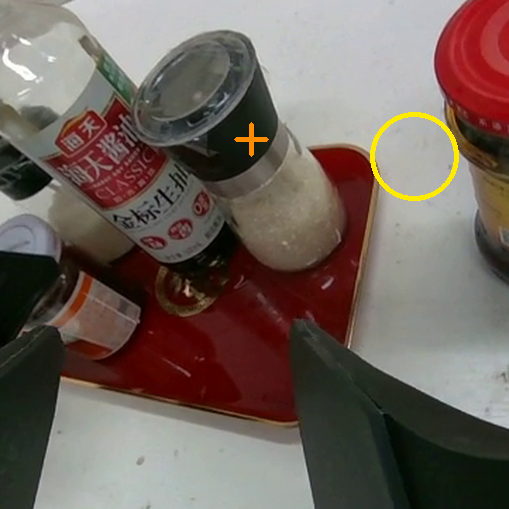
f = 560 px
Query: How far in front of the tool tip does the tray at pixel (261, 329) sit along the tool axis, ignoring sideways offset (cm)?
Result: roughly 9.5 centimetres
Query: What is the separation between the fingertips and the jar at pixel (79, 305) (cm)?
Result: roughly 18.2 centimetres
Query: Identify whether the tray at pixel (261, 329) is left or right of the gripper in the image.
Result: right
